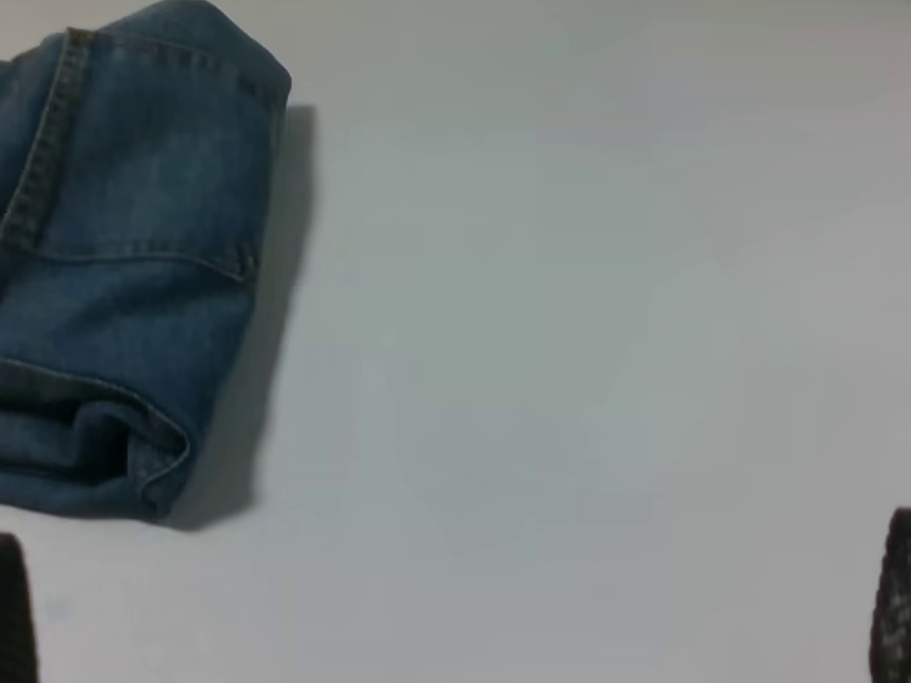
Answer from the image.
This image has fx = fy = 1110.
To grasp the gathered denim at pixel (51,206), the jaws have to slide left.
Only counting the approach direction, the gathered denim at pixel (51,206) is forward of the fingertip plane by 365 millimeters.
